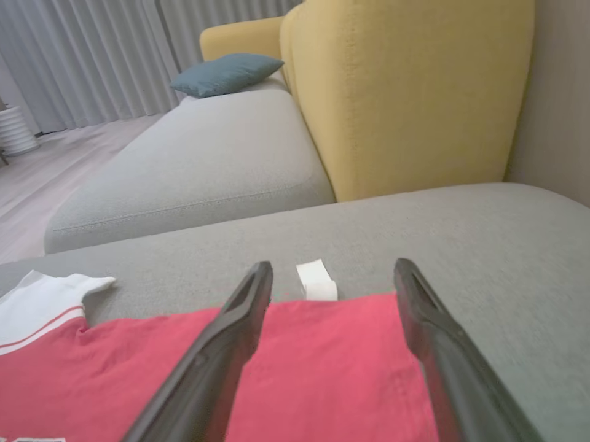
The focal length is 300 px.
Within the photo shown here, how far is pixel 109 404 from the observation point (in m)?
0.193

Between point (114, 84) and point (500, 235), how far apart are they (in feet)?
13.075

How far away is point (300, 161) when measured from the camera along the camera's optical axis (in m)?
0.649

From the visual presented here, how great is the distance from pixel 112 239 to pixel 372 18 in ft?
1.798

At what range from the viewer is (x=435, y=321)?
75 mm

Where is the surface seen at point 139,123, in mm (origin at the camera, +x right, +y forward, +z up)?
(-1517, 3227, 959)

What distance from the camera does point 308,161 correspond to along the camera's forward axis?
25.79 inches

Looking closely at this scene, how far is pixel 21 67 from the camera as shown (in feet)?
10.746

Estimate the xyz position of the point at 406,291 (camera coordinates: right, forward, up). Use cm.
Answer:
(3.4, 8.9, -2.2)

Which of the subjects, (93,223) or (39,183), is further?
(39,183)

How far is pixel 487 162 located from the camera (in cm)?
49.8

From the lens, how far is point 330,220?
36.6 centimetres

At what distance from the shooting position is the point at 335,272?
274mm

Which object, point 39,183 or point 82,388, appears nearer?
point 82,388

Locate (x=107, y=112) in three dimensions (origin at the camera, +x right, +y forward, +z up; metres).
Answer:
(-1.982, 3.513, 1.155)

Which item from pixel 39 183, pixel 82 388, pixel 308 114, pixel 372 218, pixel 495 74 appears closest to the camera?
pixel 82 388

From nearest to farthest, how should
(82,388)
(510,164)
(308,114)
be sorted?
(82,388)
(510,164)
(308,114)

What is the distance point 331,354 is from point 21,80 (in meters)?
4.445

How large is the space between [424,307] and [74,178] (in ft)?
7.713

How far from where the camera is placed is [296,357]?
194mm

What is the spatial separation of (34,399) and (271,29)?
2.736 m

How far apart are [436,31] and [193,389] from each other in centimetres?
49.0

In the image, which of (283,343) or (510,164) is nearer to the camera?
(283,343)
